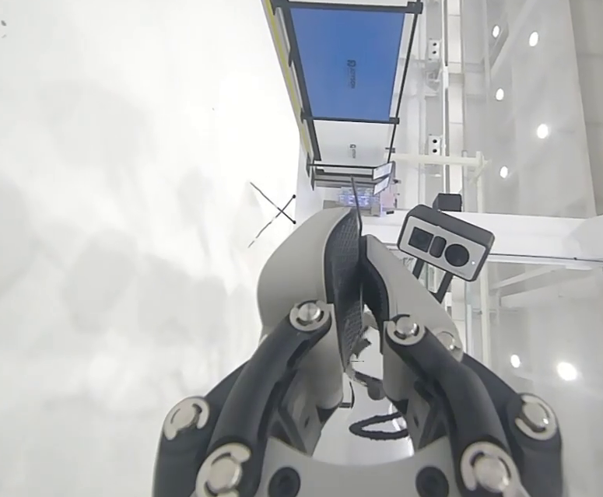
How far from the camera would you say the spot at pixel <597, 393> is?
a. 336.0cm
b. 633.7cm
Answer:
a
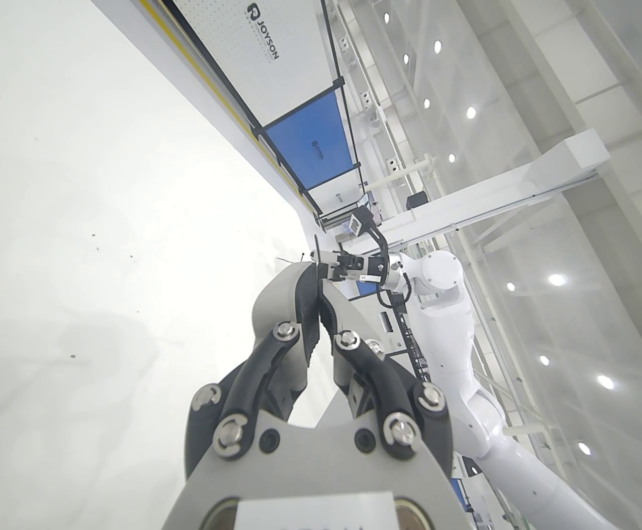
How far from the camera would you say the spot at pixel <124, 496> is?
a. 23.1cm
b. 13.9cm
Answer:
b
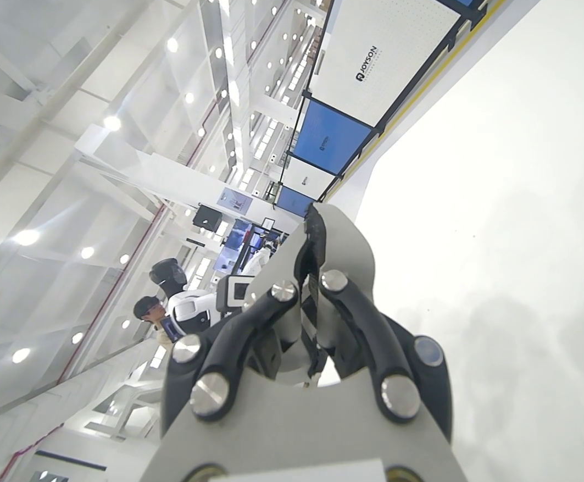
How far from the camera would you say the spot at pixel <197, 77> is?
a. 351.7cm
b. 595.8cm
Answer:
b
